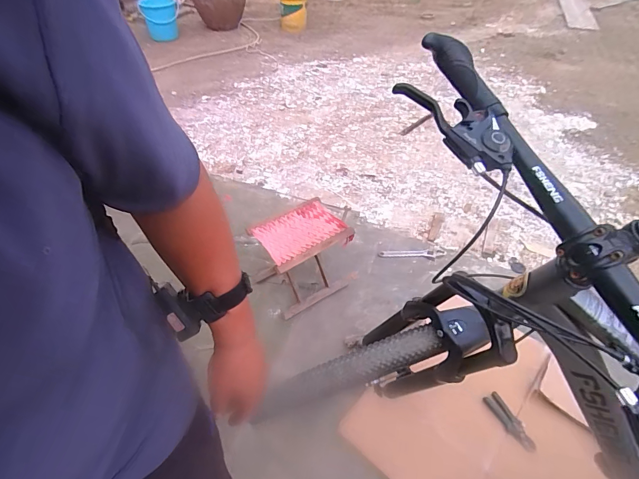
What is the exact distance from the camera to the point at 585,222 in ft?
1.158

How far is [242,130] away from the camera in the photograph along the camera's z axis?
2323mm

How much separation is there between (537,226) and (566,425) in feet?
3.015

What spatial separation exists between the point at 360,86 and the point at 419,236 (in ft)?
5.096

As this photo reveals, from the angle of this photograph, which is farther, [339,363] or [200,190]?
[339,363]

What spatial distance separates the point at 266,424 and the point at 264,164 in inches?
55.75

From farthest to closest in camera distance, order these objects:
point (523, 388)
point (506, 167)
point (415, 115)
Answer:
point (415, 115) > point (523, 388) > point (506, 167)

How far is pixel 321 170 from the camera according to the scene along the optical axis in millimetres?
2020

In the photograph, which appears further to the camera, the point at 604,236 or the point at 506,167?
the point at 506,167

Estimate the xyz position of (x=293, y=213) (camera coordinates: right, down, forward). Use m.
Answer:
(-0.098, -0.095, 1.322)

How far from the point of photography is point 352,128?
2.306 m

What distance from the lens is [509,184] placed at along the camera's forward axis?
6.273 feet

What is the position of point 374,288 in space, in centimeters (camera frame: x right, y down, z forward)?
(21.3, 19.3, 143.2)

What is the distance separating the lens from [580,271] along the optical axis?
1.170 feet

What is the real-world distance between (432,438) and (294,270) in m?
0.750

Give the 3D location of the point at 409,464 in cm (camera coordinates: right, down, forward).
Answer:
(25.2, 63.8, 100.9)

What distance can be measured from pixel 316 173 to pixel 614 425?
1.650 m

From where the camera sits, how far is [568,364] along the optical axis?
529 mm

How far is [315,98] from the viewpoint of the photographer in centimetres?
265.8

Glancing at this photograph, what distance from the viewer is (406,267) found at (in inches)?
59.89

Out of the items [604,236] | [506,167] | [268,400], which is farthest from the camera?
[268,400]

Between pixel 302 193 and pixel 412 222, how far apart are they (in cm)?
57.7

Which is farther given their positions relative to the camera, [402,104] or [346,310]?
[402,104]
